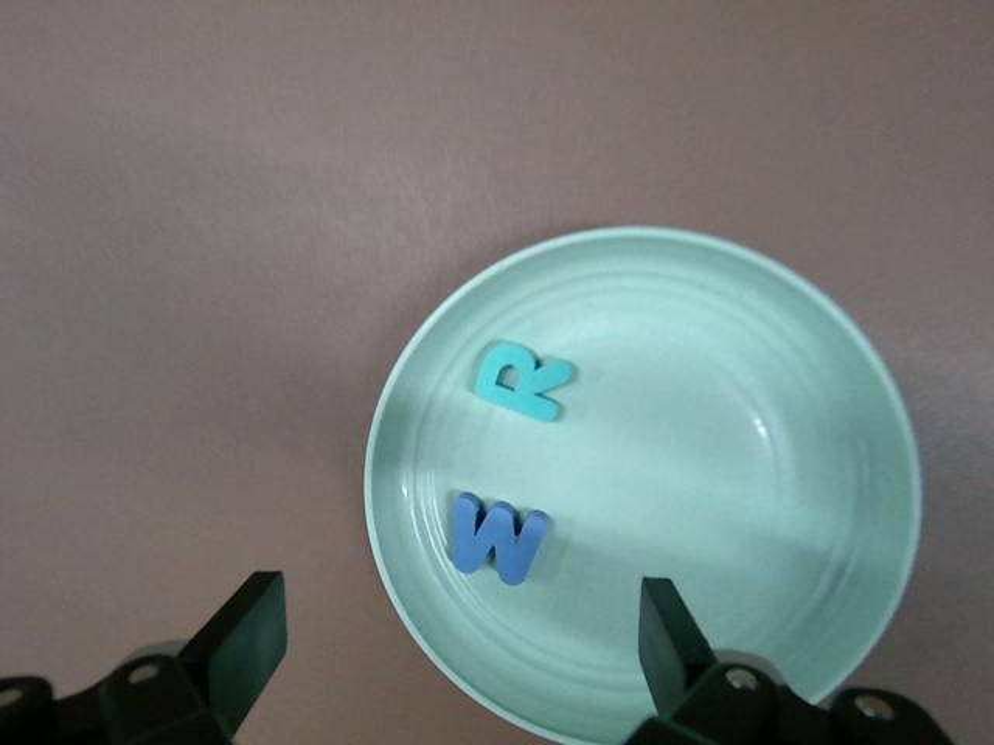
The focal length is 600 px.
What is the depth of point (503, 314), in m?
0.234
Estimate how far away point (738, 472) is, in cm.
23.4
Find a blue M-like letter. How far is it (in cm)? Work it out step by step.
Location: (494, 534)
Edge pixels: (455, 529), (536, 551)
Size in pixels = √((536 − 455)² + (551 − 529)²) = 84 px
True size ≈ 3.4 cm
Distance = focal length × true size ÷ size in pixels = 600 × 3.4 ÷ 84 = 24.3 cm
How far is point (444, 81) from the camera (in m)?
0.241
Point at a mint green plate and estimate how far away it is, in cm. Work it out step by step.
Location: (726, 453)
Edge pixels: (370, 536), (908, 421)
Size in pixels = √((908 − 370)² + (536 − 421)²) = 550 px
True size ≈ 19.9 cm
Distance = focal length × true size ÷ size in pixels = 600 × 19.9 ÷ 550 = 21.7 cm
